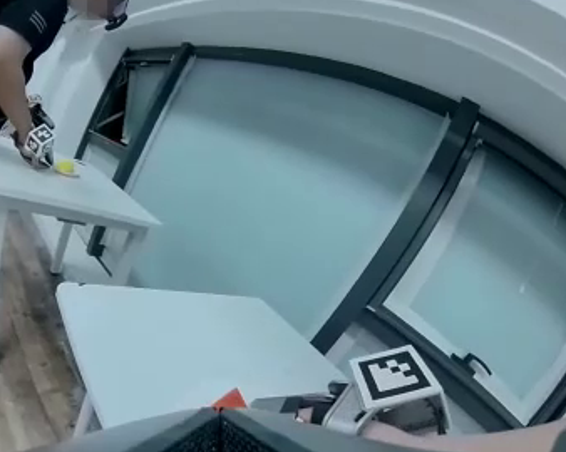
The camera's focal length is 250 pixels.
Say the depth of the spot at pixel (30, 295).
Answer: It's 89.6 cm away.
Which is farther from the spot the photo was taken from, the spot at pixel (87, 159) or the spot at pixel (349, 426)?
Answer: The spot at pixel (87, 159) is the farther one.
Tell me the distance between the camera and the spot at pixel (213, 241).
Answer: Roughly 122.4 cm from the viewpoint.
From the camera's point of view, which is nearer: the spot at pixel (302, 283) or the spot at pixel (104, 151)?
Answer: Should be the spot at pixel (302, 283).
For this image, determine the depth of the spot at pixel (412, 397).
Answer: Looks like 17.3 cm.
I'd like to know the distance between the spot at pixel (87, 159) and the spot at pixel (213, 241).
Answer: It comes to 167.2 cm.
